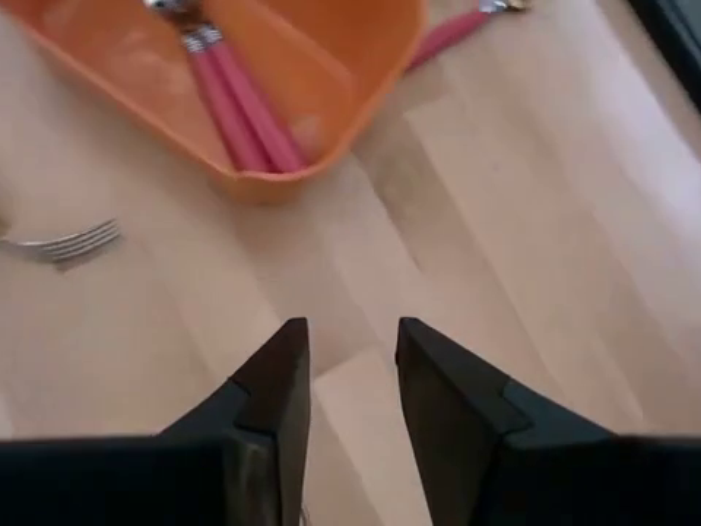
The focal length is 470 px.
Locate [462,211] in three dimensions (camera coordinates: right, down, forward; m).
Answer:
(0.073, -0.034, 0.321)

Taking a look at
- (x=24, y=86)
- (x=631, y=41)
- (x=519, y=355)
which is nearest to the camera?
(x=24, y=86)

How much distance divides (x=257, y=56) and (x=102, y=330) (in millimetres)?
190

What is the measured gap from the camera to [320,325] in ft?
0.91

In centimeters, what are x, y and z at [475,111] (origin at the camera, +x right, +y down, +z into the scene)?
(8.7, -10.6, 34.2)

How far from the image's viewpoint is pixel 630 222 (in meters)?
0.36

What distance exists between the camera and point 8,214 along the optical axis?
0.24 m

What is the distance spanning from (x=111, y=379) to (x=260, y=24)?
0.23 meters

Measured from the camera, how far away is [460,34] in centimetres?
34.6

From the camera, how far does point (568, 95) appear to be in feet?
1.22

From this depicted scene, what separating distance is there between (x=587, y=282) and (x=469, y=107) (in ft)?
0.48

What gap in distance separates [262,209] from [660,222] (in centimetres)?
29.4

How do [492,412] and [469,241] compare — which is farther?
[469,241]

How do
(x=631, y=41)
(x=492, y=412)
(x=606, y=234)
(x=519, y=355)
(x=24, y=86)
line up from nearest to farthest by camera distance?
(x=492, y=412) → (x=24, y=86) → (x=519, y=355) → (x=606, y=234) → (x=631, y=41)

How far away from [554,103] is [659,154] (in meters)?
0.09

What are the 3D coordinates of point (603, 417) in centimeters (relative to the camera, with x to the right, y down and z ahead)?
(16.3, 9.9, 31.9)

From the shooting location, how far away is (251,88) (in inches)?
11.02

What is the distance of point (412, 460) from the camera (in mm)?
276

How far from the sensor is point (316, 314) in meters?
0.28

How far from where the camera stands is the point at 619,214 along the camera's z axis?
359 mm

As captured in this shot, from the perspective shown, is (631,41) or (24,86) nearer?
(24,86)

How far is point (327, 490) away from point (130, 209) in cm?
19.0

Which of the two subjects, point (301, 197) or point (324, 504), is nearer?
point (324, 504)
